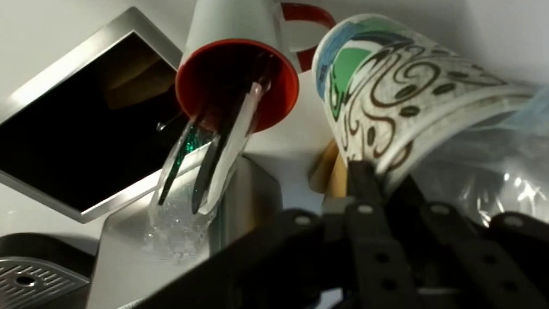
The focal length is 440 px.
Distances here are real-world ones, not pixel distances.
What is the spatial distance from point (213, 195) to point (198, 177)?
17 mm

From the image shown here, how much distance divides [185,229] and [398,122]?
0.636 feet

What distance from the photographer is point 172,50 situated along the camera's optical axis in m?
0.418

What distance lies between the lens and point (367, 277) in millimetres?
91

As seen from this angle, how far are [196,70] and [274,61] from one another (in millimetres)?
59

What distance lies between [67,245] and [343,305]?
64.0 centimetres

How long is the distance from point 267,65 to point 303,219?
0.776 feet

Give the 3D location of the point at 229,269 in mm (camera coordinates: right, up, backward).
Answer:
(-10, -26, -100)

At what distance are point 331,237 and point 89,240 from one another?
604mm

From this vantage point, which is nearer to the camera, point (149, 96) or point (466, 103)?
point (466, 103)

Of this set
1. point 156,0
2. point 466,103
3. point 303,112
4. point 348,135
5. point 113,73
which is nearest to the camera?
point 466,103

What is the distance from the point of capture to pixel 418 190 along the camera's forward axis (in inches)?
5.59

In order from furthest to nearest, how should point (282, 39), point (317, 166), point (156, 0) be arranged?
point (317, 166)
point (156, 0)
point (282, 39)

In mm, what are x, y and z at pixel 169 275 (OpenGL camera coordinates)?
(-107, -125, -463)

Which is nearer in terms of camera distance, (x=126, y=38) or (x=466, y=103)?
(x=466, y=103)

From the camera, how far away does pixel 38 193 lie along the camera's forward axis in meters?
0.552

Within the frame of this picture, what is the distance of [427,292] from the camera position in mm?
96

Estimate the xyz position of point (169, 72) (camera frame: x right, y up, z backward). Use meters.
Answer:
(-0.103, 0.081, -0.438)

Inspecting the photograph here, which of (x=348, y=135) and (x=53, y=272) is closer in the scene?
(x=348, y=135)

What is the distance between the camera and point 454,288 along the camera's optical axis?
100 mm

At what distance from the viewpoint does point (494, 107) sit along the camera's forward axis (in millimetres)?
147

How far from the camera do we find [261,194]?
528mm

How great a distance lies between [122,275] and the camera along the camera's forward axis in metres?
0.508
